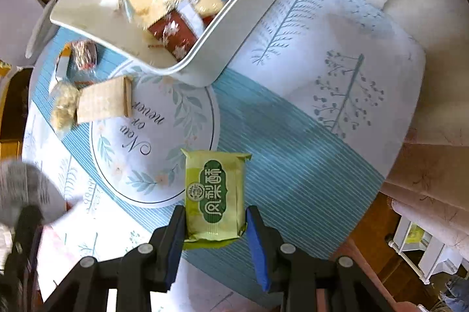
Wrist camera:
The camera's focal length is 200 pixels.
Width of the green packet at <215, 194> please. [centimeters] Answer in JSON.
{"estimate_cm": 3.5}

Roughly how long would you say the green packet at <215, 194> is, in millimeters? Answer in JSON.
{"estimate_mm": 55}

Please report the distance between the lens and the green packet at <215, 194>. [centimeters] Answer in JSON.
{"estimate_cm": 11.6}

